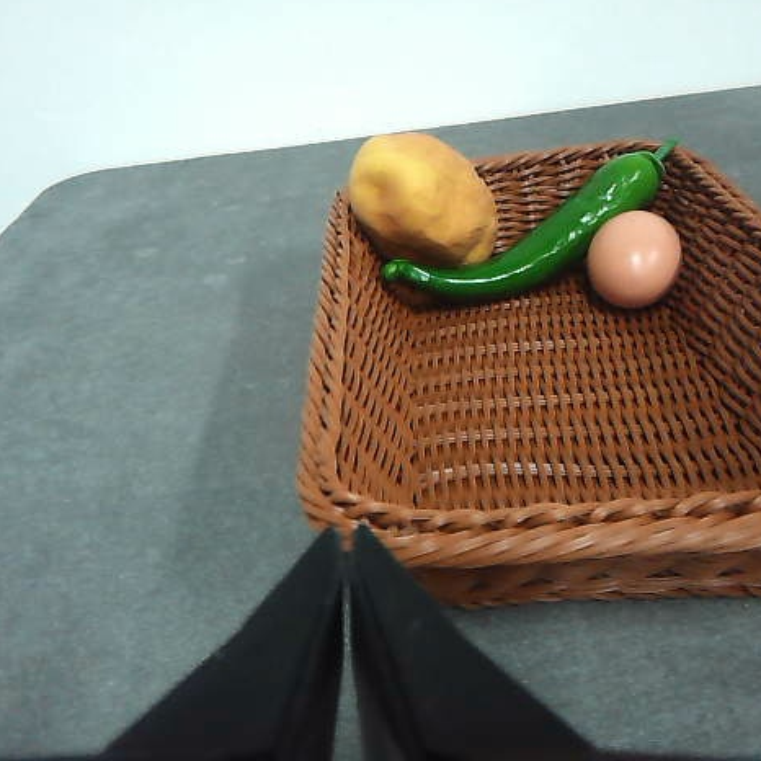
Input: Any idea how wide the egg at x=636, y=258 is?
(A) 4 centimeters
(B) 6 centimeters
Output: (A) 4 centimeters
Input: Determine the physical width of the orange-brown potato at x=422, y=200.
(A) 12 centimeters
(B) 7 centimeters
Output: (B) 7 centimeters
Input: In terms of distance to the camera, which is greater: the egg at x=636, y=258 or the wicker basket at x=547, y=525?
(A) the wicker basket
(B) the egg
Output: (B) the egg
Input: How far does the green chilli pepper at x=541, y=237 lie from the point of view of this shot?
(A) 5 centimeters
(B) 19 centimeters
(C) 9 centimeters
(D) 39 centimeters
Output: (D) 39 centimeters
